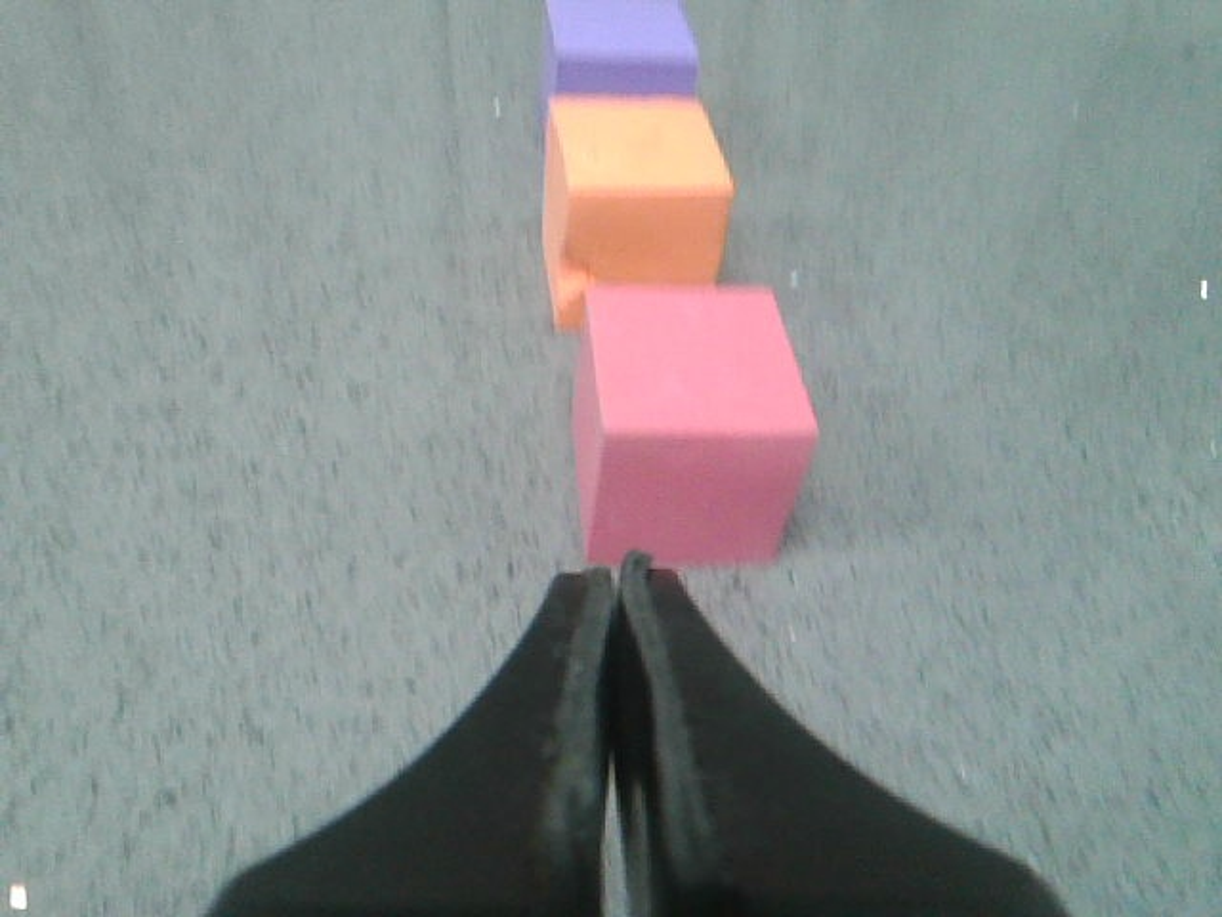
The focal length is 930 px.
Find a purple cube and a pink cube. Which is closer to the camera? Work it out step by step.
Purple cube: pixel (604, 46), depth ~ 39.4 cm
Pink cube: pixel (694, 419), depth ~ 24.8 cm
Compare the depths: 24.8 < 39.4
Answer: pink cube
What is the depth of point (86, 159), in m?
0.410
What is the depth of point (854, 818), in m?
0.067
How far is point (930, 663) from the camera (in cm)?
27.2
